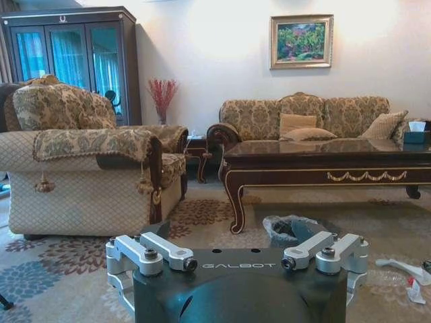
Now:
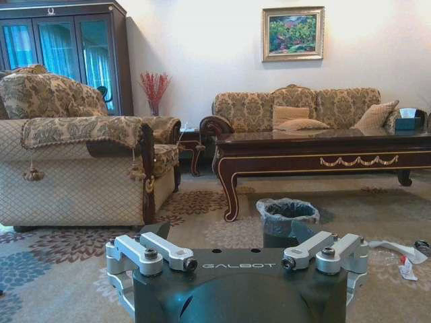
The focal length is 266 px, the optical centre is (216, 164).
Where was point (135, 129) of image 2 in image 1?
[144, 143]
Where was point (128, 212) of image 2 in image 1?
[135, 223]
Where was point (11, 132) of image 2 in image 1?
[23, 144]
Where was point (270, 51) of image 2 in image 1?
[278, 59]
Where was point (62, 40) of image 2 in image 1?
[73, 47]
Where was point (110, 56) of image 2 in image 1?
[119, 63]
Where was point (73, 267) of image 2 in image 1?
[82, 279]
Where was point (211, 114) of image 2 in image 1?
[218, 120]
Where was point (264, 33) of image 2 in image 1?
[272, 40]
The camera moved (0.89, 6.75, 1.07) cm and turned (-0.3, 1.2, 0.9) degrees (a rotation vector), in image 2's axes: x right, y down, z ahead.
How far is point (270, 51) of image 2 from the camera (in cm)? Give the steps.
In image 1: (278, 59)
Lens distortion: small
Without the rotation = (278, 59) rotated by (0.3, -1.2, -0.9) degrees = (271, 57)
Parallax in y = 57 - 51 = 6 px, too small to triangulate
Depth ≈ 350.1 cm
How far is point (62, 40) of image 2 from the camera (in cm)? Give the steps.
In image 1: (73, 47)
Lens distortion: small
Without the rotation = (73, 47) rotated by (0.3, -1.2, -0.9) degrees = (64, 46)
Parallax in y = 46 - 40 = 6 px, too small to triangulate
Depth ≈ 326.3 cm
